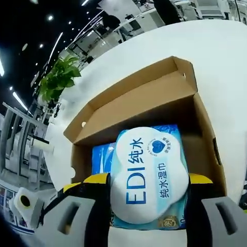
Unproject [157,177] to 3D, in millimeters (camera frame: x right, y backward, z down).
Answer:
(26, -79, 45)

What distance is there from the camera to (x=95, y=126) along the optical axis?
0.775 ft

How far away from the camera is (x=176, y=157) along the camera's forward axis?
0.269 feet

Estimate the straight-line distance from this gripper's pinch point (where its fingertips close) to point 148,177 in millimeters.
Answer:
45

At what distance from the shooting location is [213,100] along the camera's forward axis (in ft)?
0.529

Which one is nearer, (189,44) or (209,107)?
(209,107)

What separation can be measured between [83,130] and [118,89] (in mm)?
150

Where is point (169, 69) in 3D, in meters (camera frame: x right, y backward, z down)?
(0.104, -0.222, -0.134)

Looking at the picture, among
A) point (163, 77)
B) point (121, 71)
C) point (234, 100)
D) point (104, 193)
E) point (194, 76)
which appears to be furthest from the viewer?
point (121, 71)

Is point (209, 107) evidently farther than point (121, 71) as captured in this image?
No

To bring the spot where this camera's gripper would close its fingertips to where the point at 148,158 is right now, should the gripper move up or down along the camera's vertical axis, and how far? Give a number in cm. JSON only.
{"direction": "up", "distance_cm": 2.7}

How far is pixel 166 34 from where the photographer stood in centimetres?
39.2

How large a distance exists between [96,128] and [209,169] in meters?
0.229

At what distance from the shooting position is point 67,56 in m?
0.577

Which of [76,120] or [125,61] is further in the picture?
[125,61]

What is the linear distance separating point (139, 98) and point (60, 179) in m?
0.595

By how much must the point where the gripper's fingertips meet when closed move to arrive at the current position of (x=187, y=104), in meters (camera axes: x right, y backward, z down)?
(0.048, -0.004, -0.084)

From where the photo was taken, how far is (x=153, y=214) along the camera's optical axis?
0.204 feet

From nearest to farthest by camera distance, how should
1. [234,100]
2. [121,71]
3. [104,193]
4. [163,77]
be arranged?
[104,193] → [234,100] → [163,77] → [121,71]

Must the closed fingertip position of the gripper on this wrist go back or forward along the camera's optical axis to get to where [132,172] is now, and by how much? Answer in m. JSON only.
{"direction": "back", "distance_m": 0.028}

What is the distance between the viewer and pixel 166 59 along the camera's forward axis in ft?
0.686

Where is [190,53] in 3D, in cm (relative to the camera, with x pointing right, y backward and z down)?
(20.1, -24.7, -23.5)

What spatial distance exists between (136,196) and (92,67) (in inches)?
41.98

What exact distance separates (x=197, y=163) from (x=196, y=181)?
94 mm

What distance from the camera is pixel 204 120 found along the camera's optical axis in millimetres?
96

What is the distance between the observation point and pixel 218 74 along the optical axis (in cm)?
16.6
